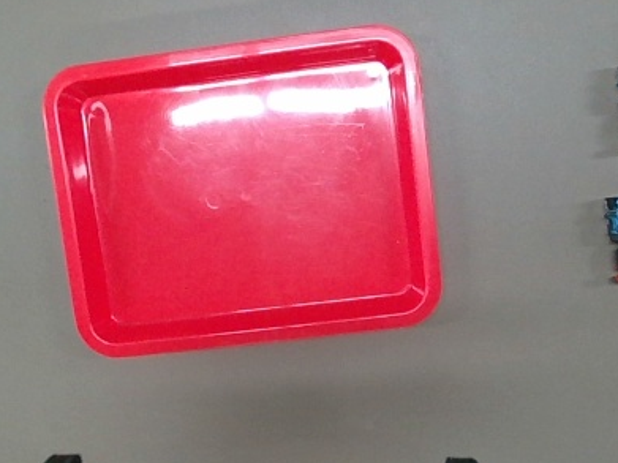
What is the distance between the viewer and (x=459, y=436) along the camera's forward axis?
1.903ft

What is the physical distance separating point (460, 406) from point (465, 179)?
214mm

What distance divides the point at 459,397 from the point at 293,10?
390mm

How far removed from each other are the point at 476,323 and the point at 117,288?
0.339 metres

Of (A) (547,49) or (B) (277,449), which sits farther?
(B) (277,449)

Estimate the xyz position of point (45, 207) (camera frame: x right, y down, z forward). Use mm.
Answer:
(-250, -22, 576)

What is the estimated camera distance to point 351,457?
1.919ft

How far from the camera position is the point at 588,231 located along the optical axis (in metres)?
0.562

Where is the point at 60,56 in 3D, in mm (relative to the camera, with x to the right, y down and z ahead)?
(-230, -162, 564)

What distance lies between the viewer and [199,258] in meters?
0.574

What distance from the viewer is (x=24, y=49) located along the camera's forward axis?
1.853ft

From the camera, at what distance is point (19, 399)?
1.941ft

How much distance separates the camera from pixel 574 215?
56.2 centimetres

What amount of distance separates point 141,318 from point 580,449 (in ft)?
1.429

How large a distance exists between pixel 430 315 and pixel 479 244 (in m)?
0.080

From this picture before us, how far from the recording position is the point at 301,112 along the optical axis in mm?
561

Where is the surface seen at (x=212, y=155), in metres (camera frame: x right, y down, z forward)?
(-0.089, -0.070, 0.566)

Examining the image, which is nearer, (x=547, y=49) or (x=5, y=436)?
(x=547, y=49)

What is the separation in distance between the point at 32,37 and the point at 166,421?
383 millimetres

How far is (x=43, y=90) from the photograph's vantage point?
56.7 centimetres
